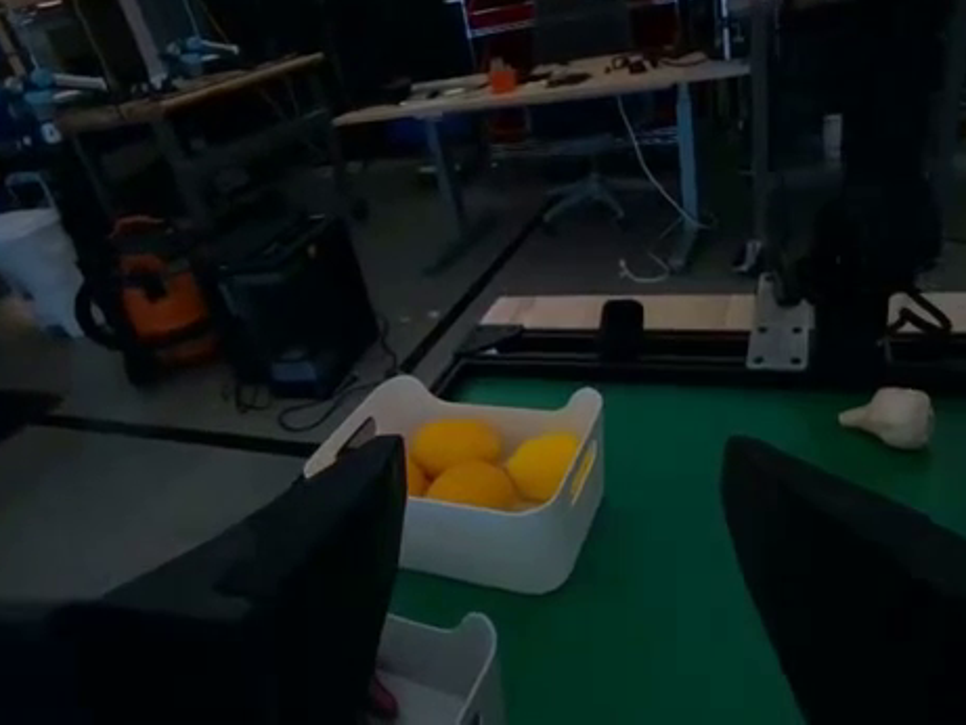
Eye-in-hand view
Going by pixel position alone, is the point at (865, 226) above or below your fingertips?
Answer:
Above
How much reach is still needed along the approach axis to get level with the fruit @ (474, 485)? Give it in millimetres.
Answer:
320 millimetres
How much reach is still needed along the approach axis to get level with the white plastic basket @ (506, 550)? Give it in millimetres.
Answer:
267 millimetres
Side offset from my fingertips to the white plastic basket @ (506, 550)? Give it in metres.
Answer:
Left 0.016 metres
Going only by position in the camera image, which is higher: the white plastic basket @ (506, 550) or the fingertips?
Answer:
The fingertips
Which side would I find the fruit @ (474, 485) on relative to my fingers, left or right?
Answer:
Left
